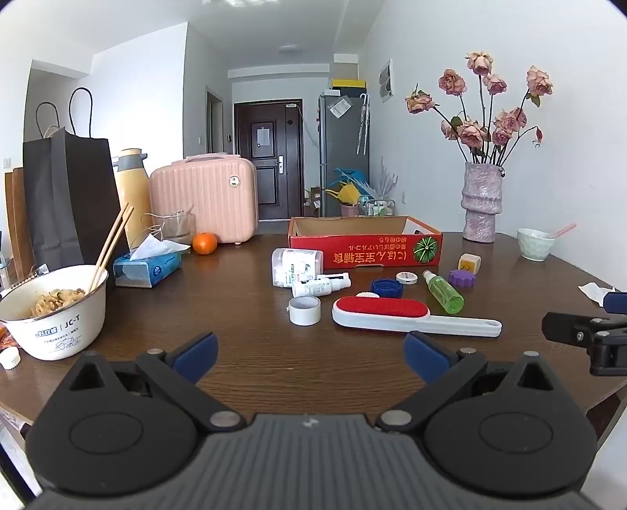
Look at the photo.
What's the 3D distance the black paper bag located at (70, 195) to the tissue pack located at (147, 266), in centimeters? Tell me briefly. Straight line: 20.5 centimeters.
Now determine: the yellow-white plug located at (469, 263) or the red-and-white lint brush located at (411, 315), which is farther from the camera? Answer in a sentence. The yellow-white plug is further away.
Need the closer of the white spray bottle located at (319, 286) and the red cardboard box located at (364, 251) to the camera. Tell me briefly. the white spray bottle
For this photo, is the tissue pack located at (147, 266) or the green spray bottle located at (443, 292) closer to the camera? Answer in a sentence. The green spray bottle is the nearer one.
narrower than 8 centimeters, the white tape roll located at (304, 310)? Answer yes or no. Yes.
